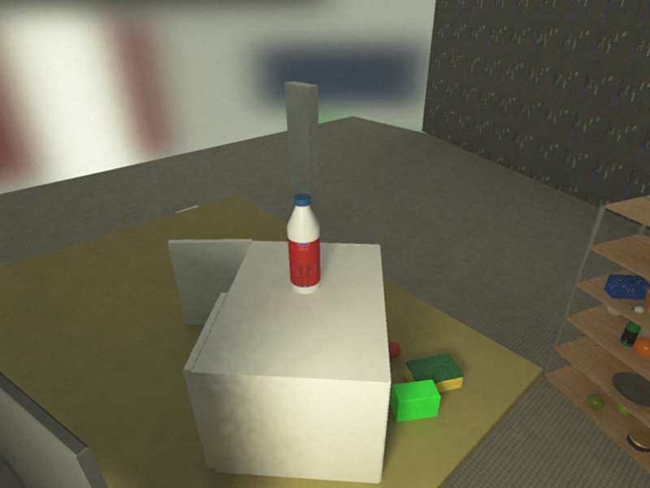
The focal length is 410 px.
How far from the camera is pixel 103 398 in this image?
2.941 feet

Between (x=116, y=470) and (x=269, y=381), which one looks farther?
(x=116, y=470)

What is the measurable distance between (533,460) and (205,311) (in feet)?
4.710

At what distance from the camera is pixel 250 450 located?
0.711 m

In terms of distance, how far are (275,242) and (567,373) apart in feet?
5.829

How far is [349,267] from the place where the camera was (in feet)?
2.870

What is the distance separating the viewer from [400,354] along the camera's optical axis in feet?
3.291

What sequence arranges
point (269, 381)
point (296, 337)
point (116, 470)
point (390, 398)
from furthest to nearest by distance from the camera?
point (390, 398) > point (116, 470) > point (296, 337) > point (269, 381)

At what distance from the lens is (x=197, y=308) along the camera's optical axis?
1.073 metres

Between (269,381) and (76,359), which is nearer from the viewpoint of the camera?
(269,381)

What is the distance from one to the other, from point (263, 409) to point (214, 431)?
0.108 metres

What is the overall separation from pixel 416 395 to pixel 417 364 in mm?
108

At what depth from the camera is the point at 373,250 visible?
3.068ft

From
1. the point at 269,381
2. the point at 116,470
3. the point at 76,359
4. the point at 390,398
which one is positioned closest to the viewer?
the point at 269,381

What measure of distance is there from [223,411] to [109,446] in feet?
1.023

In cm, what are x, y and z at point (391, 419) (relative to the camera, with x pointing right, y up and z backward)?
(13.6, -35.9, -84.5)

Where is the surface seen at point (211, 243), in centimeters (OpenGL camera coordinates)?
(-26.8, 0.1, -97.7)

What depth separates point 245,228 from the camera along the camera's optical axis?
5.203 feet

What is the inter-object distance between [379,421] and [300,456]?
0.547 ft

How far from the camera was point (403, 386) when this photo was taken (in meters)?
0.841

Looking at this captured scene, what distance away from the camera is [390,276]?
2749mm

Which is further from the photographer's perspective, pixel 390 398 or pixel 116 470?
pixel 390 398

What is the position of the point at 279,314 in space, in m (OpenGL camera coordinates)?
(-0.081, -0.126, -0.742)
